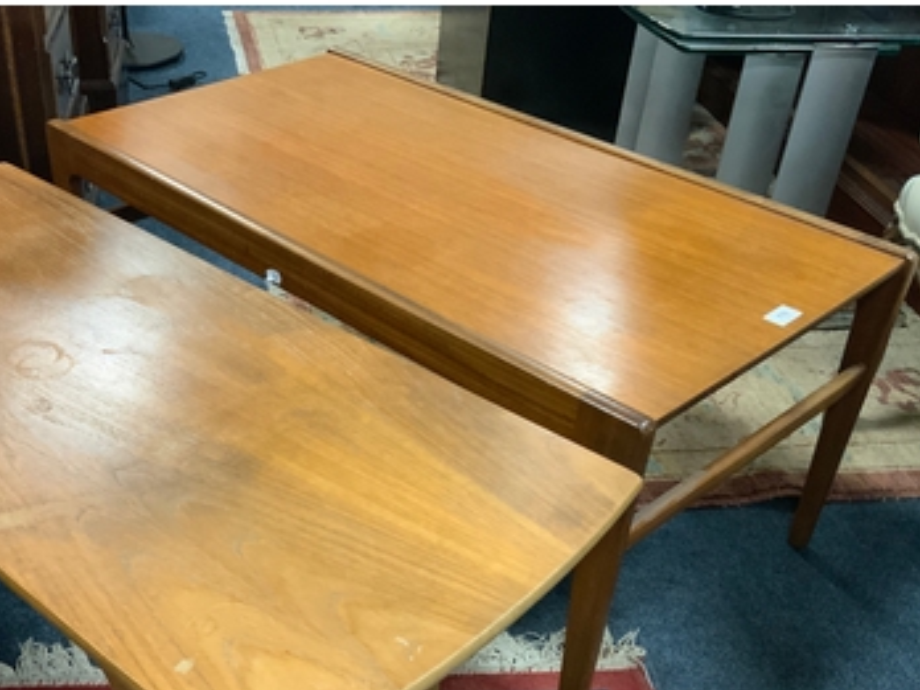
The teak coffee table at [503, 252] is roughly 0.6 m across.
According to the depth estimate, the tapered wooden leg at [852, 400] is 2.0 m from the camera.
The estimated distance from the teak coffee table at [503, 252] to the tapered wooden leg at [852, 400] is 0.5 m.
